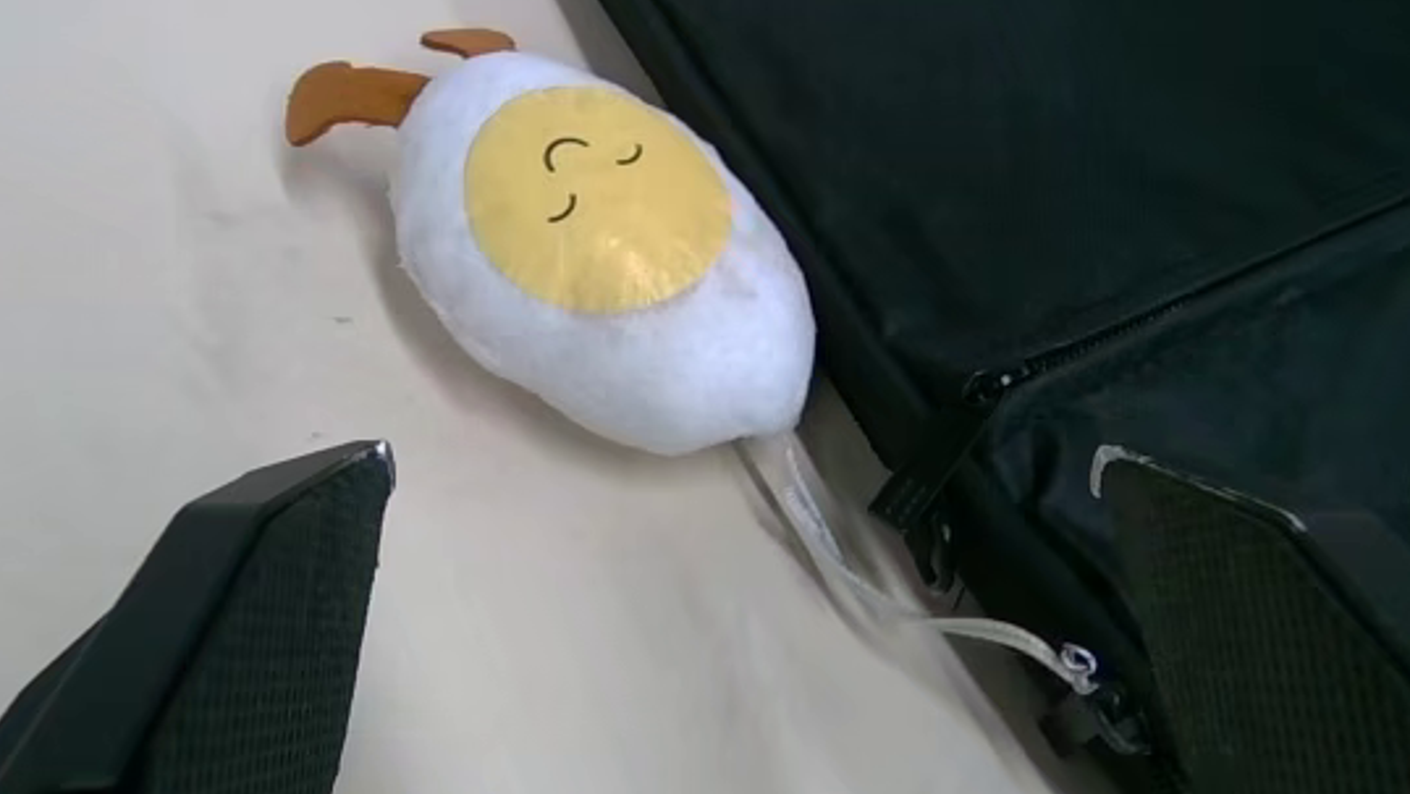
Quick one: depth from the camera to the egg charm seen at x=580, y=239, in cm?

18.1 centimetres.

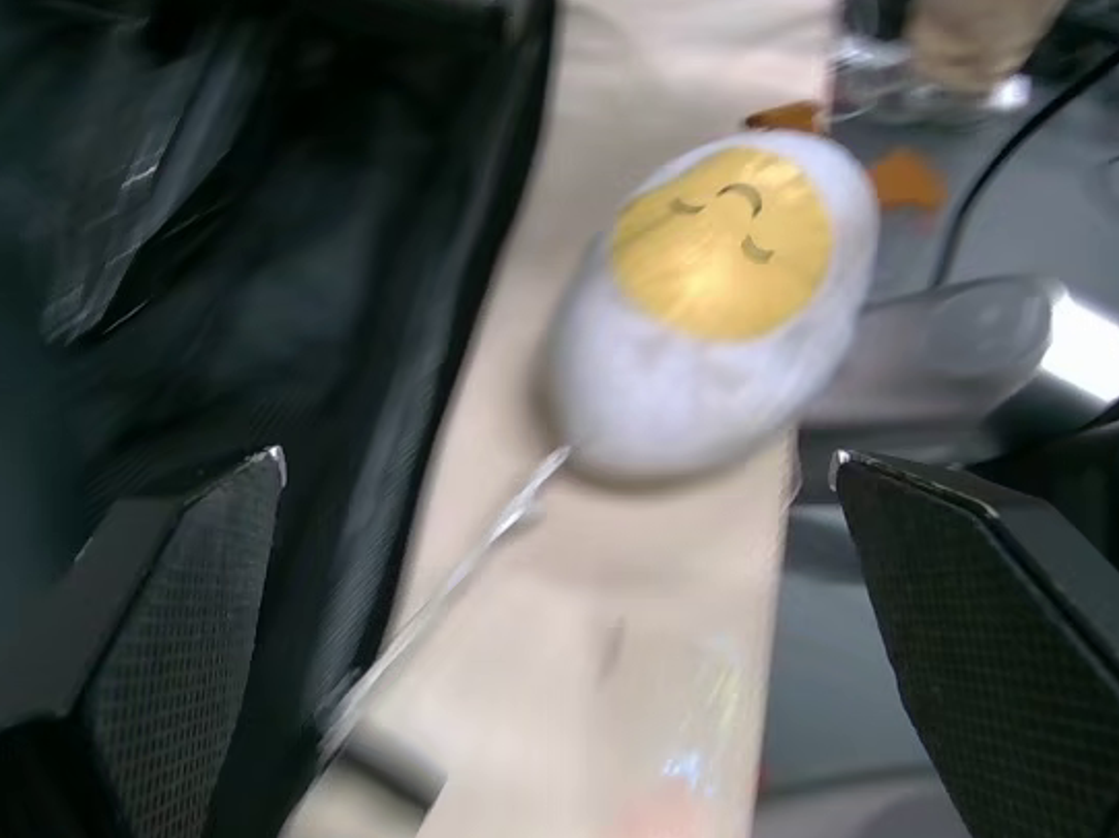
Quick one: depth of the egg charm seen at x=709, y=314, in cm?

18.1 centimetres.

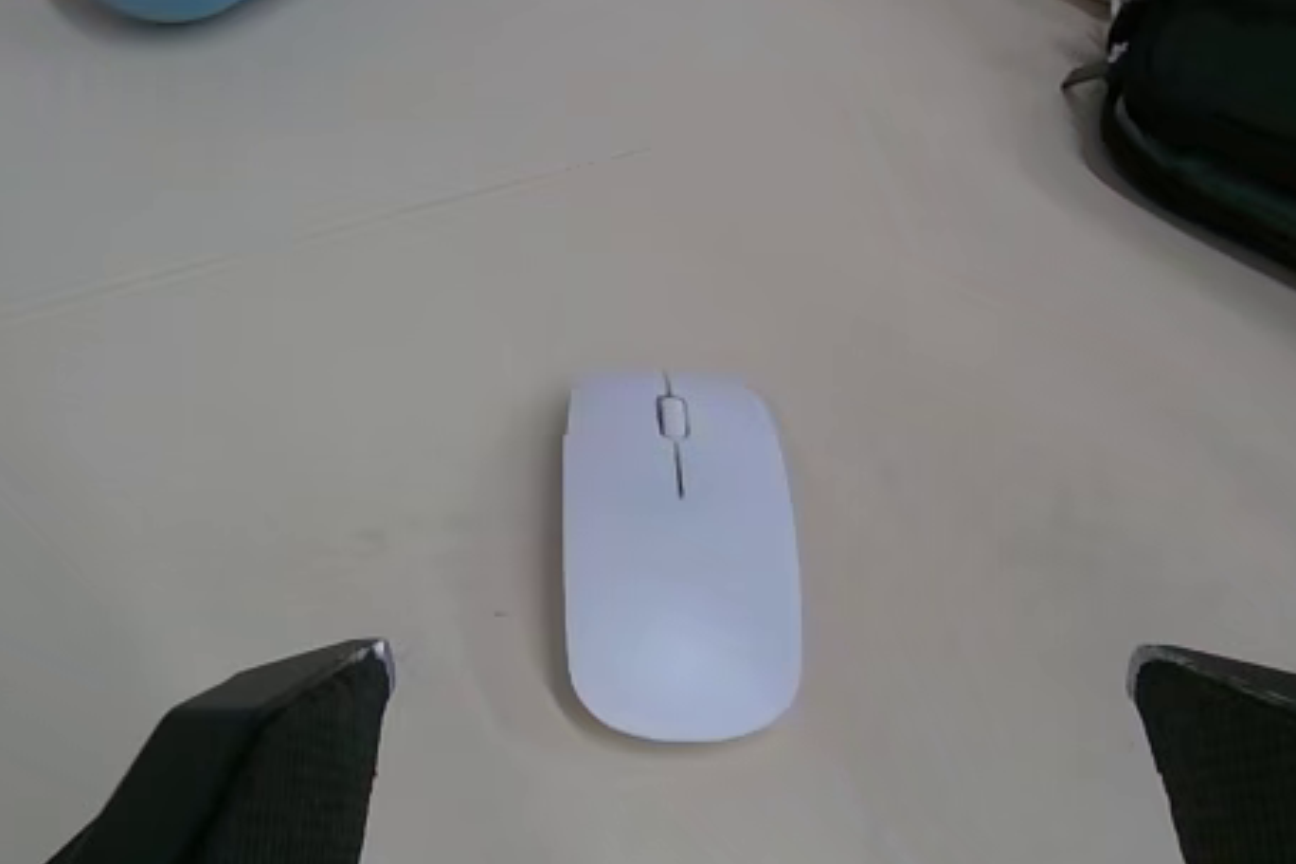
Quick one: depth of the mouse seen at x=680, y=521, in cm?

27.6 centimetres.

